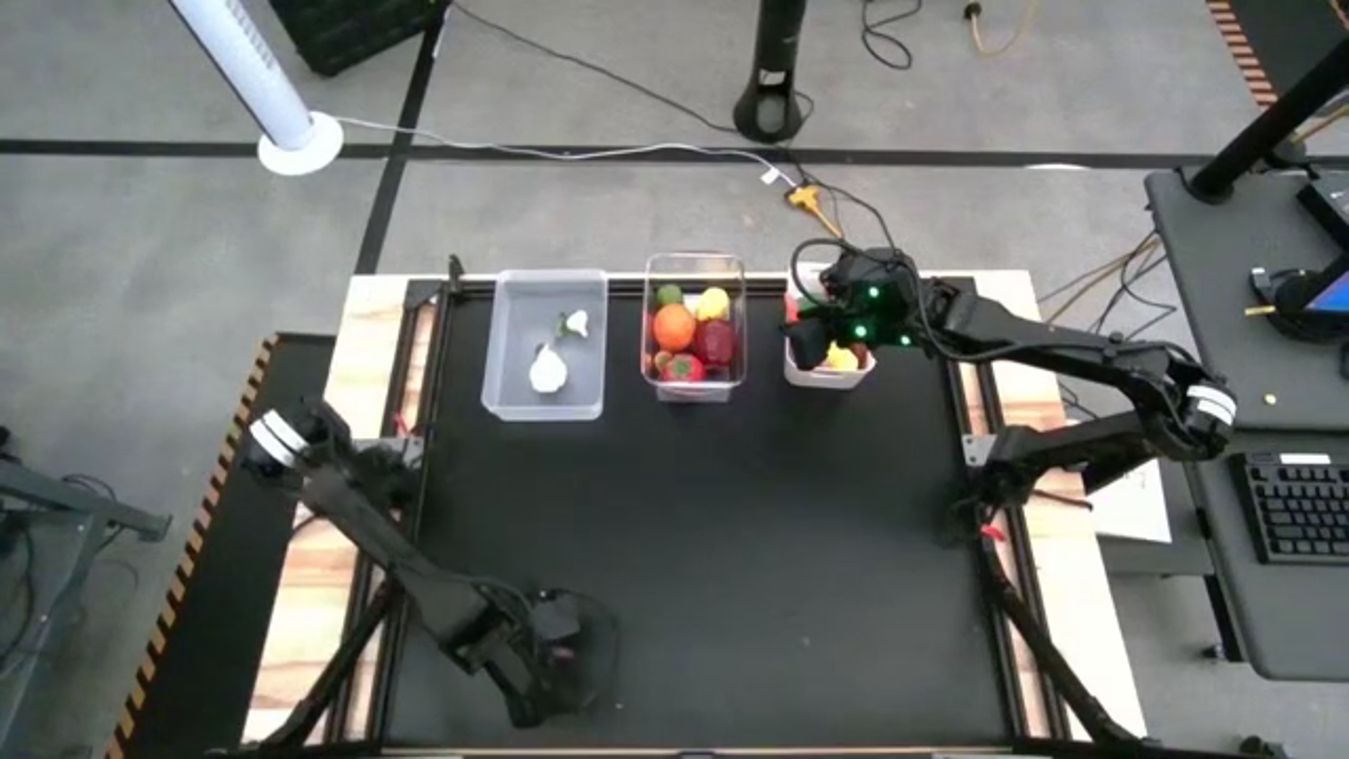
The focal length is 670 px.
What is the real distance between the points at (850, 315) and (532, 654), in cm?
55.2
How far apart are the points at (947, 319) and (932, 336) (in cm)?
2.5
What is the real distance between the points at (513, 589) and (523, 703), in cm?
19.8
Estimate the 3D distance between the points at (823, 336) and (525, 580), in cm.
49.9
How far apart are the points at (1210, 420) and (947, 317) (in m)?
0.268
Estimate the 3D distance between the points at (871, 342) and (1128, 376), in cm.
27.9
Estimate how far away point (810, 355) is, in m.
0.847
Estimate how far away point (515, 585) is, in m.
0.873
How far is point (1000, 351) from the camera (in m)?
0.748
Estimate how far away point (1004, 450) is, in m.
0.901
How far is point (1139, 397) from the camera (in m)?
0.680
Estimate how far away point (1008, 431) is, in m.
0.925
